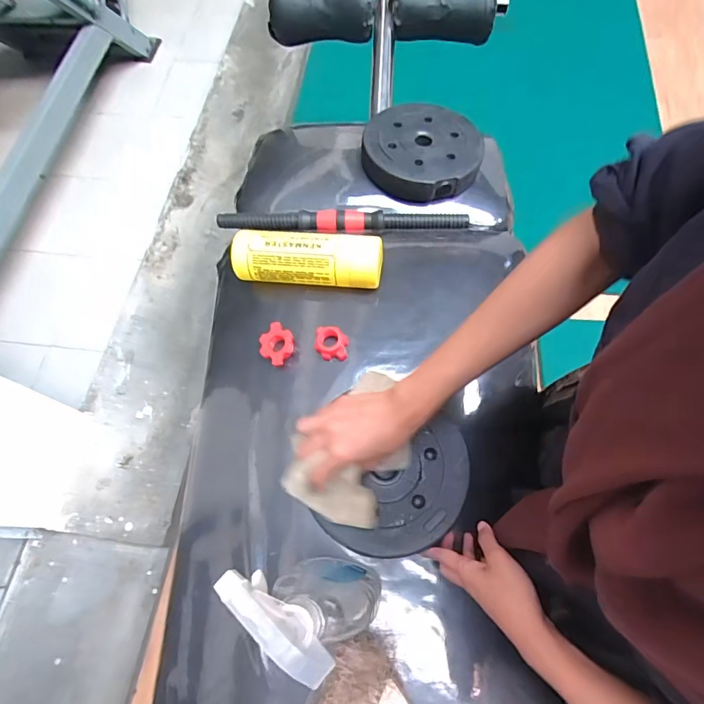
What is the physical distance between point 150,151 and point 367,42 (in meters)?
1.10

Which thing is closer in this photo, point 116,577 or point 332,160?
point 332,160

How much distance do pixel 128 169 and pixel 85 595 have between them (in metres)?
1.44

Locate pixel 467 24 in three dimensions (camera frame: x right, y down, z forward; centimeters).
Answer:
(25.2, -71.4, 97.8)

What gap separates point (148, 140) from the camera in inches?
66.87

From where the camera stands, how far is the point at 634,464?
18.2cm

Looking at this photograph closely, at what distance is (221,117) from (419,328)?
1.26 meters

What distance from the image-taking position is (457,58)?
1.06 metres

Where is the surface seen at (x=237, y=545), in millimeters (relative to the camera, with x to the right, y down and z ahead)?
(-133, 223, 518)

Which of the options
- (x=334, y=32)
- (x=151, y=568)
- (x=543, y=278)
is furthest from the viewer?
(x=151, y=568)

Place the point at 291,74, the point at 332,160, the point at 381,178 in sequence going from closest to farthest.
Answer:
the point at 381,178
the point at 332,160
the point at 291,74

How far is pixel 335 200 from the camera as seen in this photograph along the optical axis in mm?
734

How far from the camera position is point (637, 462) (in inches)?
7.10

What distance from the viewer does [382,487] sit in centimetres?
48.2

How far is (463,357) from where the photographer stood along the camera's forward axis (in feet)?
1.25

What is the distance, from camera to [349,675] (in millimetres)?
420

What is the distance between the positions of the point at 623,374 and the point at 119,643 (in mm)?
1219

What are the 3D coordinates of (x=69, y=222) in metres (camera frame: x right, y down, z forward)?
(-1.033, -0.473, 1.637)

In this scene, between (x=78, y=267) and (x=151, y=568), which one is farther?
(x=78, y=267)

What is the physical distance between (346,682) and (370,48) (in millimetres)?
1105

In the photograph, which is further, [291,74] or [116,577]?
[291,74]

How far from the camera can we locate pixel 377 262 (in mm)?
550

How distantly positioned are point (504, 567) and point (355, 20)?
100.2 centimetres
